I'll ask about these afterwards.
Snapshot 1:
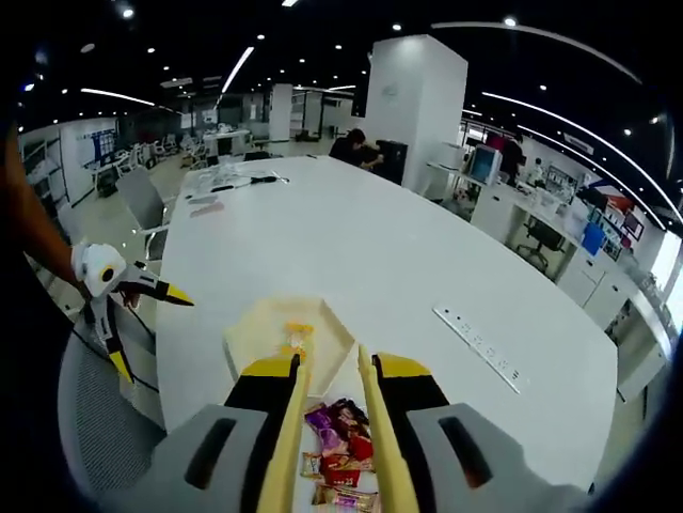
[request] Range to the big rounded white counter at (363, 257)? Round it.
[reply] Roughly 24 inches.
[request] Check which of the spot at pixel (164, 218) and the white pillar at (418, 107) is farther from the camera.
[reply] The white pillar at (418, 107).
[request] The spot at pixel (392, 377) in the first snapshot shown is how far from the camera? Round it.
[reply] Roughly 3 inches.
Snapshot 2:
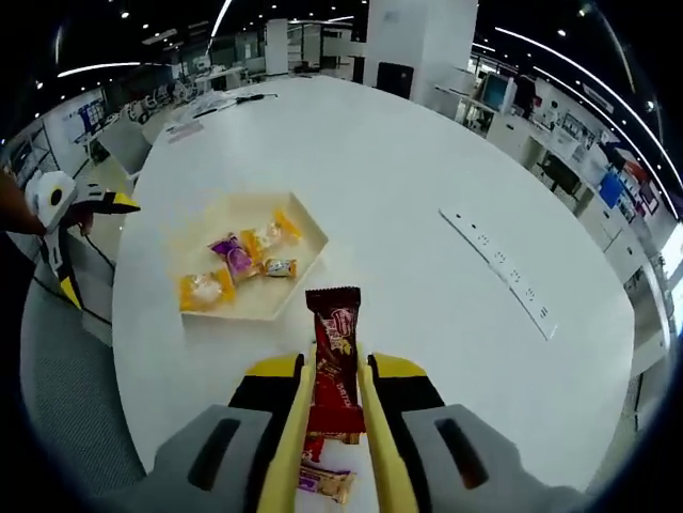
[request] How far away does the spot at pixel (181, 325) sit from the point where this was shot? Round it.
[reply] Roughly 9 inches.
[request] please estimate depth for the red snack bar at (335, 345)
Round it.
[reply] Roughly 5 inches.
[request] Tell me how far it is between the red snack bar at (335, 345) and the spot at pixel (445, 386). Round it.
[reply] Roughly 6 inches.
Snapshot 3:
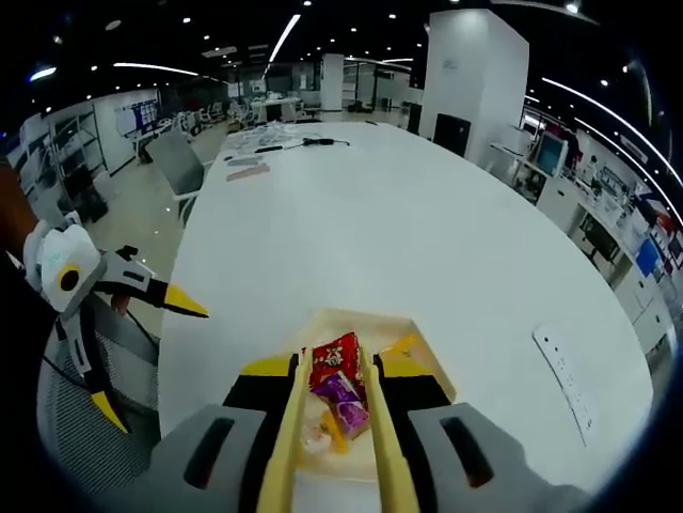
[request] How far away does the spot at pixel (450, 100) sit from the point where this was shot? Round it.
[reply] Roughly 81 inches.
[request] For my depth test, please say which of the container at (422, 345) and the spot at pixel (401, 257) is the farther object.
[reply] The spot at pixel (401, 257).
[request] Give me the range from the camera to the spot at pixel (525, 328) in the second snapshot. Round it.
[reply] Roughly 9 inches.
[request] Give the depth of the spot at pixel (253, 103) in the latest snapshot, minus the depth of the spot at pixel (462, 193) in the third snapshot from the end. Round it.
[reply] 36 inches.
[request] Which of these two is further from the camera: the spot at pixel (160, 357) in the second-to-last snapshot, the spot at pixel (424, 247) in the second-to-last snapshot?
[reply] The spot at pixel (424, 247) in the second-to-last snapshot.
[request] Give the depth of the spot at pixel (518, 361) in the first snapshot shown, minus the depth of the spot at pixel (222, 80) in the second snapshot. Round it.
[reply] -120 inches.
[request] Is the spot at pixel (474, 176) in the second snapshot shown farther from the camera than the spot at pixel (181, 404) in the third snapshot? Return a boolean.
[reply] True
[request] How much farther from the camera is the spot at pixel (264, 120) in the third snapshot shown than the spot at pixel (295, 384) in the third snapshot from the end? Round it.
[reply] 168 inches.
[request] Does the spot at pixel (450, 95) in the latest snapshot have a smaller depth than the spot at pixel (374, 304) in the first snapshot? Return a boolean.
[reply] False
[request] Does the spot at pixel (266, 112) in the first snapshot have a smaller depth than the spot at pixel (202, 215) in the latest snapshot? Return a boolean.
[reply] False
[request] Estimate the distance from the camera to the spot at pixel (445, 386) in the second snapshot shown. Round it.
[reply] Roughly 8 inches.
